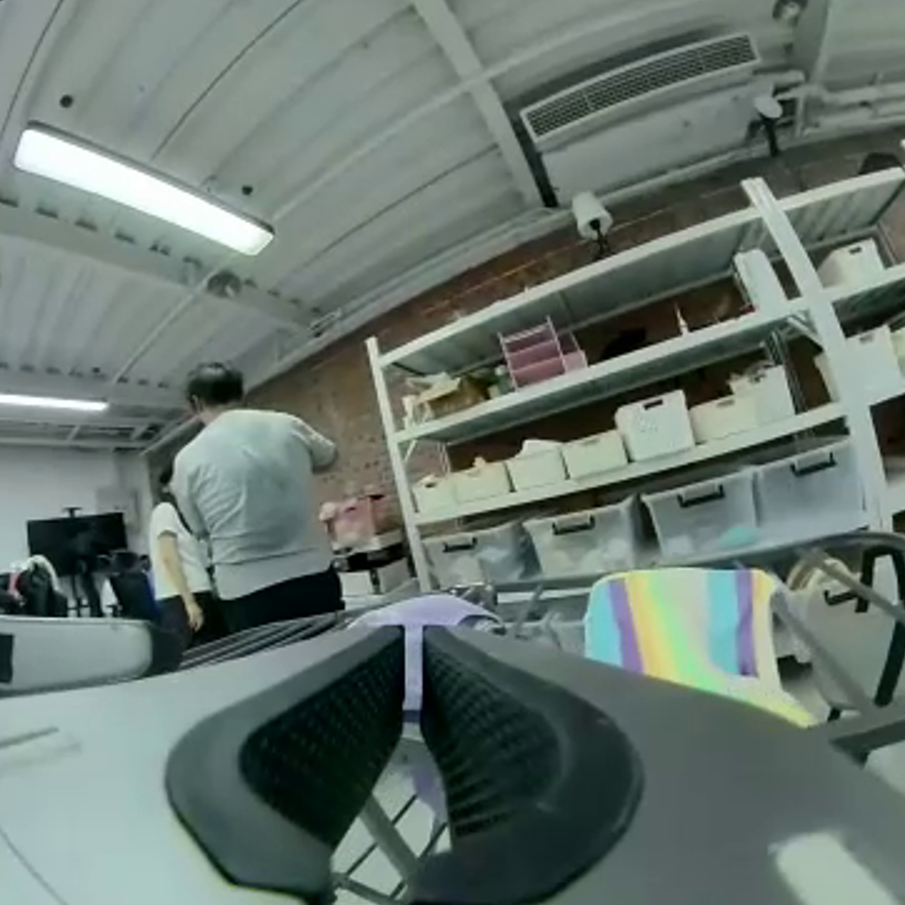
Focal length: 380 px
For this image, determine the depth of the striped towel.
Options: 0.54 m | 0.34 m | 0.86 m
0.34 m
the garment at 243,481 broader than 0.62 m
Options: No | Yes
No
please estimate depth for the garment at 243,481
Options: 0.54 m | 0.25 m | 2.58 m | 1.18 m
1.18 m
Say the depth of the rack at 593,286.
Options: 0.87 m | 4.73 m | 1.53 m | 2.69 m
1.53 m
